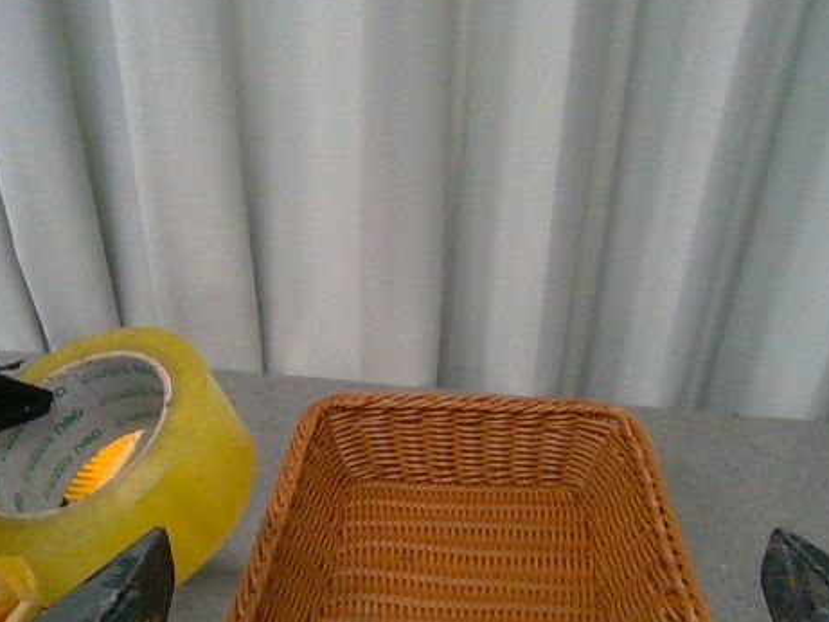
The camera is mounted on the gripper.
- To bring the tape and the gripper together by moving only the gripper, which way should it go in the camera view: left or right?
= left
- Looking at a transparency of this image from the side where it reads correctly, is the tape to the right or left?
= left
